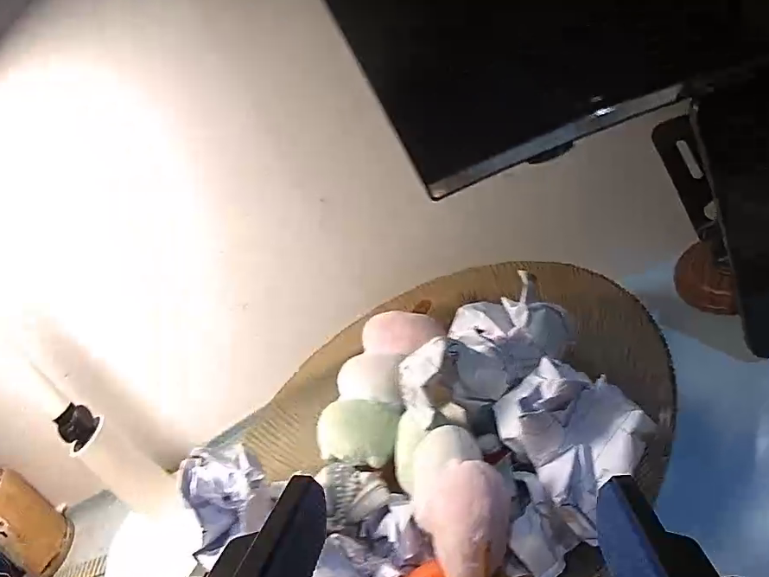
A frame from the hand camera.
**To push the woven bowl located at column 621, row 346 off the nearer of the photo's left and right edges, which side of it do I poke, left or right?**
Left.

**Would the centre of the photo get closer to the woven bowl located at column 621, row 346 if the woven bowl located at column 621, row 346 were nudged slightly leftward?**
Yes.

